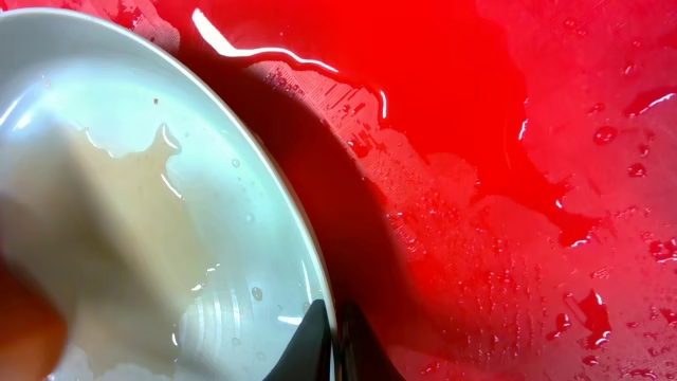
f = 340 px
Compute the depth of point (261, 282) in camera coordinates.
about 10.2 cm
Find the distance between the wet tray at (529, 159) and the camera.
about 7.7 cm
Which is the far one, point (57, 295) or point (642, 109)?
point (57, 295)
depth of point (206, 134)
about 9.9 cm
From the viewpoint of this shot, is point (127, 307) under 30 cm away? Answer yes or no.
yes
